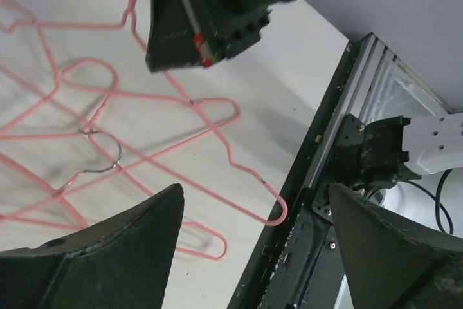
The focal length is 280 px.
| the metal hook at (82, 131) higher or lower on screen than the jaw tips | Higher |
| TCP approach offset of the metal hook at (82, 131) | 6.0 in |
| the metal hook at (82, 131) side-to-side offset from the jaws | Left by 8.3 in |
